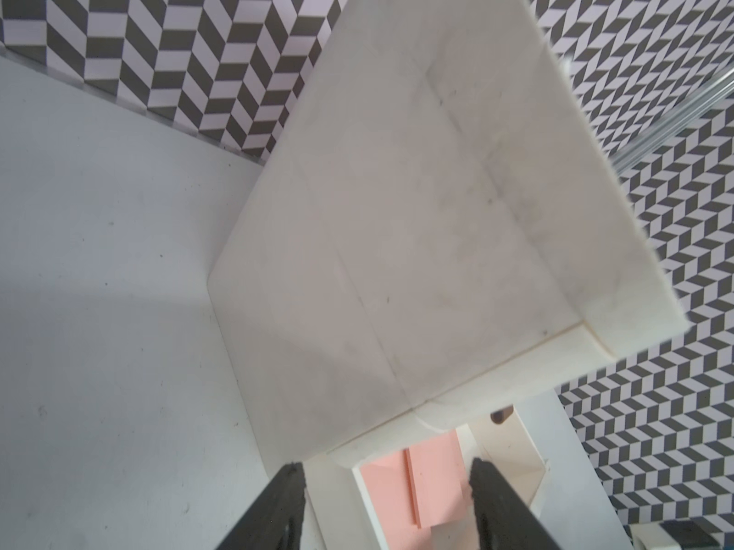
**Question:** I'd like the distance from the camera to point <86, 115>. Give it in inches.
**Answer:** 11.5 in.

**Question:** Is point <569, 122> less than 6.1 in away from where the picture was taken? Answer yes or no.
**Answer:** Yes.

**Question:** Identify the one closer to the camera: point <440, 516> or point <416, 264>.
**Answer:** Point <416, 264>.

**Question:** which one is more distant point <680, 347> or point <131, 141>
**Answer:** Point <680, 347>.

